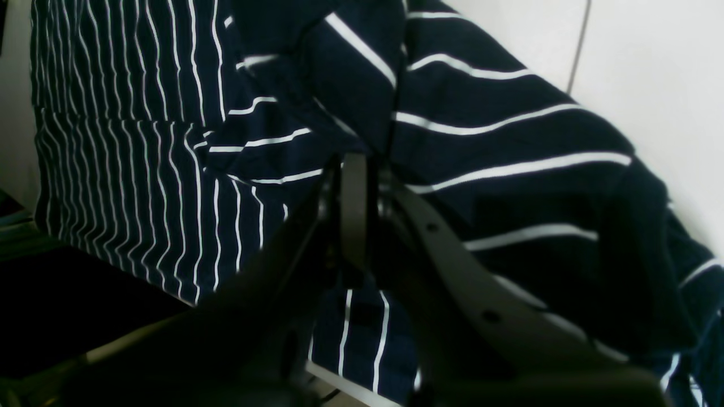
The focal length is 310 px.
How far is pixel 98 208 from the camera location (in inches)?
15.48

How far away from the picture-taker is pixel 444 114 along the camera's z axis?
15.1 cm

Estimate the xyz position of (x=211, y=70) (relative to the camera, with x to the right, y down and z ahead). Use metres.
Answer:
(-0.121, -0.107, 0.247)

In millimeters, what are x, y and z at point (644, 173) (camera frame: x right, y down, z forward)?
(112, -12, 122)

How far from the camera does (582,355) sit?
0.048m

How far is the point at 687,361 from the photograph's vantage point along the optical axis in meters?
0.120

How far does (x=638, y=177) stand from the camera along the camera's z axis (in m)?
0.121

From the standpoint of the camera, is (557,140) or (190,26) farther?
(190,26)

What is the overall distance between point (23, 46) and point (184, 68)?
15.30 inches

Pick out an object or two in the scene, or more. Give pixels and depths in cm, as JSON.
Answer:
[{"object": "t-shirt", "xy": [481, 130], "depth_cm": 14.4}]

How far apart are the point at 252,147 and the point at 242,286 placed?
0.602 feet

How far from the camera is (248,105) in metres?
0.227

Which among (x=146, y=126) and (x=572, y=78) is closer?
(x=572, y=78)

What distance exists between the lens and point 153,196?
323mm

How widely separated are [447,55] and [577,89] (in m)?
0.059

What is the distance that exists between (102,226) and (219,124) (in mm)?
284

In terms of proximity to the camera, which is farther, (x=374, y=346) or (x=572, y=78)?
(x=374, y=346)

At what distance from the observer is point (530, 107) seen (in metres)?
0.134
